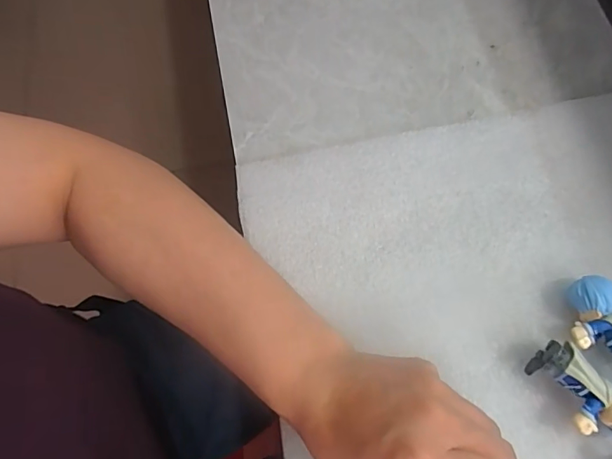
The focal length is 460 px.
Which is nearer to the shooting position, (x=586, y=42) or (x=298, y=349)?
(x=298, y=349)

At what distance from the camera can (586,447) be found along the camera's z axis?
0.904 ft

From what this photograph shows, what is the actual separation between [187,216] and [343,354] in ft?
0.40

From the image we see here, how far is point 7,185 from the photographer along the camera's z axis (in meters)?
0.24

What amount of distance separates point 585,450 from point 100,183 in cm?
32.0

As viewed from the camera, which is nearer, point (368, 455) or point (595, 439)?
point (368, 455)

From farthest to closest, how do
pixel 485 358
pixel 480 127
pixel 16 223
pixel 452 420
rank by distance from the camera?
pixel 480 127
pixel 485 358
pixel 16 223
pixel 452 420

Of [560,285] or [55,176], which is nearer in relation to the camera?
[55,176]

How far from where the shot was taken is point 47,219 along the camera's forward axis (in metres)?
0.26

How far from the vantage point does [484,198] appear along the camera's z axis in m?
0.31

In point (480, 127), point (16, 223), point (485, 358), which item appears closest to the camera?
point (16, 223)

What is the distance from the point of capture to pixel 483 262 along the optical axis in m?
0.30

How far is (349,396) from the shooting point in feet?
0.78

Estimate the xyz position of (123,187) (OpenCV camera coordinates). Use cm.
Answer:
(-10.9, -2.6, 27.7)

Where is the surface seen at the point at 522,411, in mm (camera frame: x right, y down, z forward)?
(127, 106, 281)

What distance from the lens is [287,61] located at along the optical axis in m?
0.35

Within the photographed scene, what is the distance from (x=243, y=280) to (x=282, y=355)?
0.152ft

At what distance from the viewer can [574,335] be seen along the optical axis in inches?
10.98

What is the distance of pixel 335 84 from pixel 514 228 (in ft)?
0.55

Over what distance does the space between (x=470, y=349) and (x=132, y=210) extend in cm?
21.9

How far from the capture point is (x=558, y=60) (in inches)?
13.51

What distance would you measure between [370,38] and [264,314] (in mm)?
235

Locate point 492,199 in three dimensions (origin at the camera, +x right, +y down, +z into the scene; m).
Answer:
(0.128, -0.021, 0.314)
